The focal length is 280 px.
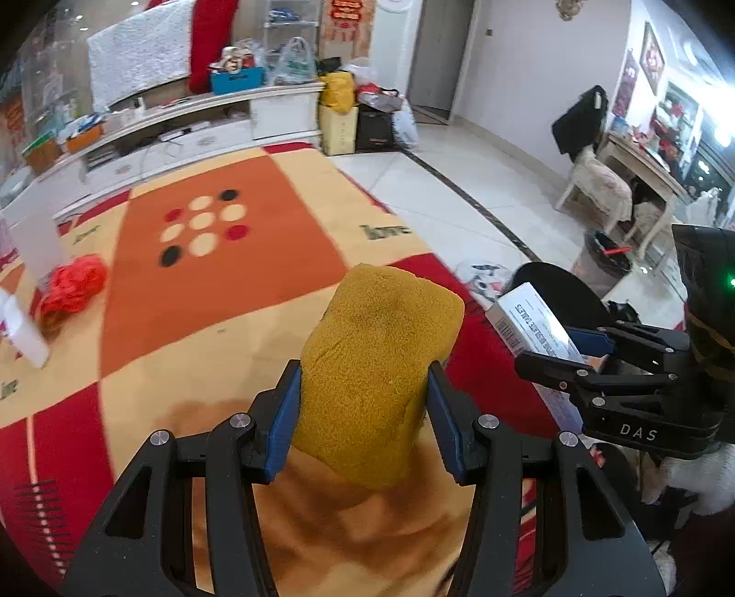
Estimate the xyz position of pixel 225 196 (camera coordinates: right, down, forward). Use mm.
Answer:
(-188, -142, 336)

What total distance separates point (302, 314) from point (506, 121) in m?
3.07

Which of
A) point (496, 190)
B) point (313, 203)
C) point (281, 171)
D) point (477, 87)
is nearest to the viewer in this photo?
point (313, 203)

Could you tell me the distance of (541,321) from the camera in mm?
168

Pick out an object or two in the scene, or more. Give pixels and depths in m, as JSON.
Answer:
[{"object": "tablet box", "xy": [535, 322], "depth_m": 0.166}, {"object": "patterned blanket", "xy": [221, 294], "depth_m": 0.228}, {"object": "black bin", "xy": [556, 285], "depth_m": 0.359}, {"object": "yellow sponge", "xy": [377, 363], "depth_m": 0.113}]

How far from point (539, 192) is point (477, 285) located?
1.69 m

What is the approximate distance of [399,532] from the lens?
0.13 meters

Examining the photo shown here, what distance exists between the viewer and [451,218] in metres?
1.28

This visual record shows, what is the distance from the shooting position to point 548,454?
0.06 metres

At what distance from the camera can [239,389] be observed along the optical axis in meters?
0.18

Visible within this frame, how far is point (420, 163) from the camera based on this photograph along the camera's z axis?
1712 millimetres

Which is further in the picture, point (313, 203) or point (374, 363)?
point (313, 203)

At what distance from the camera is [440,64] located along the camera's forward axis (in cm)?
276.7

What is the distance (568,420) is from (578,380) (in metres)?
0.04

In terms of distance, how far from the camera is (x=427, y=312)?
0.413 ft

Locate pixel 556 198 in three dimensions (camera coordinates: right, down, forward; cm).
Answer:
(155.7, -82.6, 179.9)

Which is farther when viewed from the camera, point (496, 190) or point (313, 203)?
point (496, 190)

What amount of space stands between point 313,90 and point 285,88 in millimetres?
168
